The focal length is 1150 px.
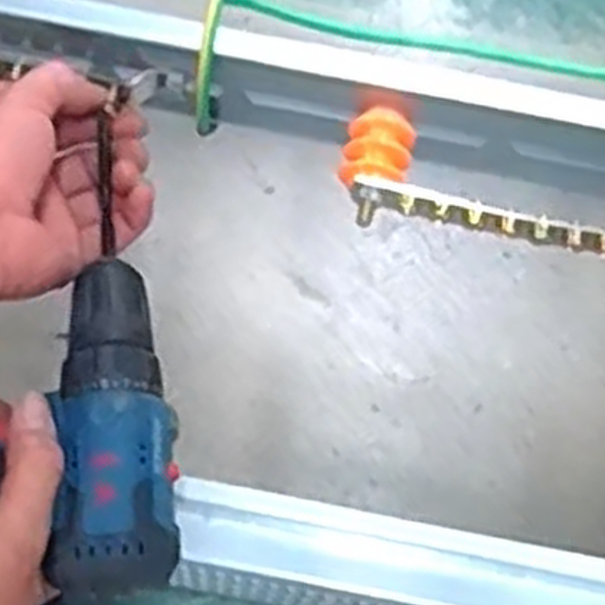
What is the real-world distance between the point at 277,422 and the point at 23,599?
14.39 inches

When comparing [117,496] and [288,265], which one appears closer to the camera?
[117,496]

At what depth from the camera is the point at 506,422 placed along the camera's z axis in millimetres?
832

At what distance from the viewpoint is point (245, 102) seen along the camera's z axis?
61.2 cm

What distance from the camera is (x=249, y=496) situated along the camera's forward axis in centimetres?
59.1

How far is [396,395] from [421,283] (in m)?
0.088

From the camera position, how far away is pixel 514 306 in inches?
33.83

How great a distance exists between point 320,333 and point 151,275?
0.429 feet

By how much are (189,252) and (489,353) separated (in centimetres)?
23.2

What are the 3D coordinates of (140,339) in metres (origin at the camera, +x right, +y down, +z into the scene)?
(-0.076, 0.017, 0.535)

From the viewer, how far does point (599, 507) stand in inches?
31.93

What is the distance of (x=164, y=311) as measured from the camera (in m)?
0.841

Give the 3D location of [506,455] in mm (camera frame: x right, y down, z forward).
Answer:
(145, 110, 825)

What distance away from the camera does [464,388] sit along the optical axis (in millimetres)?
837

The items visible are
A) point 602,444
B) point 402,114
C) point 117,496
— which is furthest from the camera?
point 602,444

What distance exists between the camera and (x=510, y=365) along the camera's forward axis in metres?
0.847

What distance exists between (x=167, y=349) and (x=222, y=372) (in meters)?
0.043

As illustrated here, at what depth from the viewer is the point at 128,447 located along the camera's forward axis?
50.1cm

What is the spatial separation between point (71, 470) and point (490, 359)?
423 mm

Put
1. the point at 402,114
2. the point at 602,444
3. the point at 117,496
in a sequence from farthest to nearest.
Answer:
the point at 602,444, the point at 402,114, the point at 117,496

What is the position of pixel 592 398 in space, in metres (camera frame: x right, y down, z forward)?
(0.210, 0.070, 0.840)

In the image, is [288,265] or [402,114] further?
[288,265]
